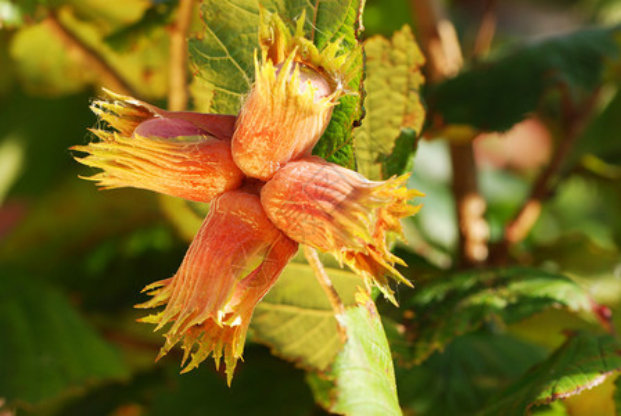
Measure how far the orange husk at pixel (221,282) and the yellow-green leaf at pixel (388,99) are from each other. 3.1 inches
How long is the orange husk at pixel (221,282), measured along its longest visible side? 1.4 inches
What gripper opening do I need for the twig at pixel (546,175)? 0.2 inches
